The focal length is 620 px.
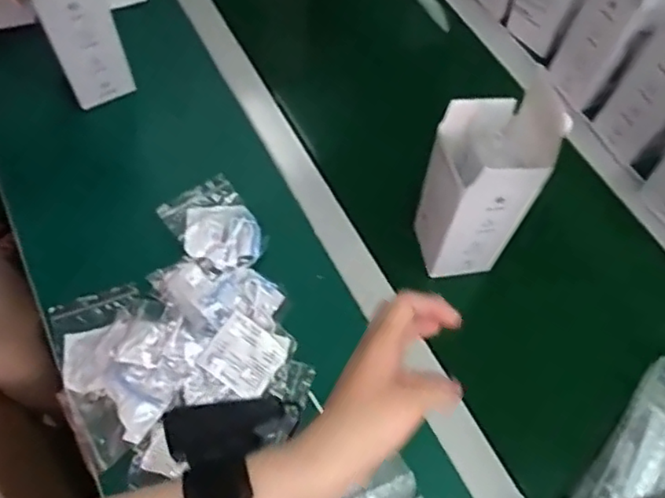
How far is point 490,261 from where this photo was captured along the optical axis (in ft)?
2.20

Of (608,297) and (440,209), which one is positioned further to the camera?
(608,297)

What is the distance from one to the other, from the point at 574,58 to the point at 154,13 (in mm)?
541

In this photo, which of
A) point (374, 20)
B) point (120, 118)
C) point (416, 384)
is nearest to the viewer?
point (416, 384)

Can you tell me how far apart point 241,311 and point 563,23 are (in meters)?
0.53

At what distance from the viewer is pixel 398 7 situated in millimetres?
1102

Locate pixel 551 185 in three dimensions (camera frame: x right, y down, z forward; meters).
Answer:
(0.279, -0.081, 0.791)

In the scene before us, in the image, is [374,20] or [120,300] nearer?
[120,300]

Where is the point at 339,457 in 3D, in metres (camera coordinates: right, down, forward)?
(0.003, 0.108, 0.322)

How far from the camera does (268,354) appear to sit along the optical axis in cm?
61.6

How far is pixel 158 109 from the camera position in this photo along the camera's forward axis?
768mm

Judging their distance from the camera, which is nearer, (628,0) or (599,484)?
(599,484)

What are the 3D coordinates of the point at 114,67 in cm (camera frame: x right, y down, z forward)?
(-26.2, -21.8, 74.6)

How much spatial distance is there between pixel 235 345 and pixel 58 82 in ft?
1.38

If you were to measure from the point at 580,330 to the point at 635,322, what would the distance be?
62 millimetres

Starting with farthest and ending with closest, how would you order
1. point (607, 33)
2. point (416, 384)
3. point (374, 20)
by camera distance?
point (374, 20), point (607, 33), point (416, 384)

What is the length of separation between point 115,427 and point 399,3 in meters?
0.86

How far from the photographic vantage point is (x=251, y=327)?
625mm

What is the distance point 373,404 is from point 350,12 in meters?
0.96

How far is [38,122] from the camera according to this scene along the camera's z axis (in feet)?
2.58

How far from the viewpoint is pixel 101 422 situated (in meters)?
0.58

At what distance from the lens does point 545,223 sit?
79.5 cm

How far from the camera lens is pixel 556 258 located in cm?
78.8
